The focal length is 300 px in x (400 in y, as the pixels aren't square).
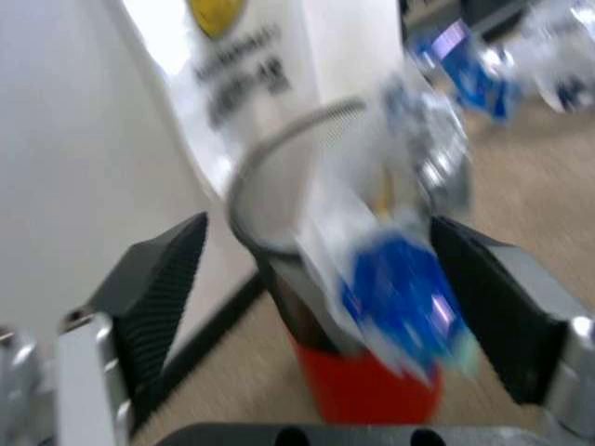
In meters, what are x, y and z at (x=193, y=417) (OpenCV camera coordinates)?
(-0.164, 0.232, 0.486)

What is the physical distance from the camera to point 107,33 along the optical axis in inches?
15.53

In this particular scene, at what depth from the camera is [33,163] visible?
0.368m

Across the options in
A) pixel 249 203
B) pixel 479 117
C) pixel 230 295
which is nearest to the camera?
pixel 249 203

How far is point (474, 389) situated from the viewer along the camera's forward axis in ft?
1.256

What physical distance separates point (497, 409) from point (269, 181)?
1.133 ft

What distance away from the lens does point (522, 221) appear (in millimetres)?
538

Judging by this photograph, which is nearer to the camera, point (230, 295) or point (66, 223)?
point (66, 223)

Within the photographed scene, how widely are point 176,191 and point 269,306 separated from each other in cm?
23.9

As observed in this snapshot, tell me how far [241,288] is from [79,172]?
303 mm

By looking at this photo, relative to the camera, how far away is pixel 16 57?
34.4 centimetres

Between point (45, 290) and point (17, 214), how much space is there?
81mm

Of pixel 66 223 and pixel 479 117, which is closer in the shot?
pixel 66 223

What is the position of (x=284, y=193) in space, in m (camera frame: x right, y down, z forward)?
(-0.016, -0.031, 0.402)

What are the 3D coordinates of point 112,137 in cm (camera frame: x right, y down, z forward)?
(-25.4, -9.2, 41.7)

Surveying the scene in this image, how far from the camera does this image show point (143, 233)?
1.520 feet

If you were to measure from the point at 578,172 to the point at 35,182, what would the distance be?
0.881 meters

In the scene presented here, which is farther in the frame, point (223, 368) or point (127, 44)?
point (223, 368)

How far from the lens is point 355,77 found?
28.24 inches

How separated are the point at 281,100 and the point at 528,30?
65.0 centimetres

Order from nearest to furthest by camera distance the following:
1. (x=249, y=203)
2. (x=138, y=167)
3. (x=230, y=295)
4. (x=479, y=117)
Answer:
(x=249, y=203)
(x=138, y=167)
(x=230, y=295)
(x=479, y=117)

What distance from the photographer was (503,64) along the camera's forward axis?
2.529ft

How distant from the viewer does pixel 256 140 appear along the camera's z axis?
0.545m
